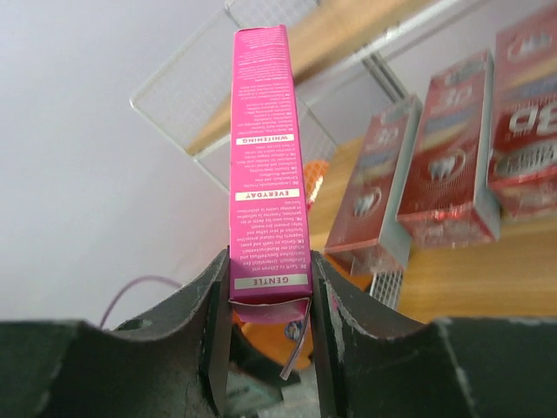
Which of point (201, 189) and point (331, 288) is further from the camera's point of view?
point (201, 189)

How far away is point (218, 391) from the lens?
98mm

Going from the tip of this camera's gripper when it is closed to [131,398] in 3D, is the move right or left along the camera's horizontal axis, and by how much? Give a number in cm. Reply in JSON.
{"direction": "left", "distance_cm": 1.8}

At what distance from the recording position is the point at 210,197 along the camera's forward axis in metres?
0.729

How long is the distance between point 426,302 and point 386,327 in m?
0.506

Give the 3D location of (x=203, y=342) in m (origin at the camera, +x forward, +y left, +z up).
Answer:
(0.078, 0.017, -0.030)

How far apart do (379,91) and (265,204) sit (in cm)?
74.3

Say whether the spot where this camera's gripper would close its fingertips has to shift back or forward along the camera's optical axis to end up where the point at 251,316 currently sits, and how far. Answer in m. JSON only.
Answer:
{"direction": "back", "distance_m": 0.020}

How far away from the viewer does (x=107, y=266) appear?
70.2 centimetres

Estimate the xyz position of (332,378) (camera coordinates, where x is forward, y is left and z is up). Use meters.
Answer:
(0.088, -0.015, -0.044)

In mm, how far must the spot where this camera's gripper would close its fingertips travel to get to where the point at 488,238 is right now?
158

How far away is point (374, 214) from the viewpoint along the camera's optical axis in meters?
0.296

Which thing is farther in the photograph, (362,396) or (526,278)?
(526,278)

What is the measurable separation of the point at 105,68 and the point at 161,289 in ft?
1.508

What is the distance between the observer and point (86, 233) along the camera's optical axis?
2.188ft

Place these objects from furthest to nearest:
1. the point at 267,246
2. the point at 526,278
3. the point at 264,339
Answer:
the point at 264,339 → the point at 526,278 → the point at 267,246

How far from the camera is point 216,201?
0.736 m

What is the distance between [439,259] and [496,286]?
9.7 centimetres

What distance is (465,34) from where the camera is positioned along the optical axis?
55.6 cm

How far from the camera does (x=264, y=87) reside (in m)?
0.153

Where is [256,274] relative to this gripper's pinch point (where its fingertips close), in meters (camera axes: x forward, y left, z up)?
(-0.027, 0.005, -0.002)

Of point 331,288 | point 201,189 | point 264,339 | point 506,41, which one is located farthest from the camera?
point 201,189

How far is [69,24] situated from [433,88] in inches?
22.22

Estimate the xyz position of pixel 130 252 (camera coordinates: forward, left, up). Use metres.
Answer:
(0.709, 0.307, -0.088)

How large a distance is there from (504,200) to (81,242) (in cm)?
70.2

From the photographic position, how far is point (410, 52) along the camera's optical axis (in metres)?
0.663
